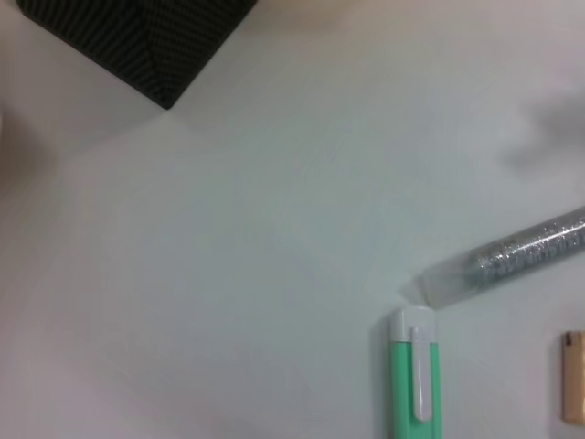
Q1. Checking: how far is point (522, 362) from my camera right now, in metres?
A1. 0.206 metres.

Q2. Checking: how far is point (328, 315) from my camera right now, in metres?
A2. 0.204 metres.

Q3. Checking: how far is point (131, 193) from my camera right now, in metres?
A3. 0.210 metres.

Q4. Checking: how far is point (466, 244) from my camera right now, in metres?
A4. 0.216 metres.

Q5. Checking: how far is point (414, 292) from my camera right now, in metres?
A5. 0.209 metres.

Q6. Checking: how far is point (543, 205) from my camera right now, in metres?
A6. 0.223 metres.

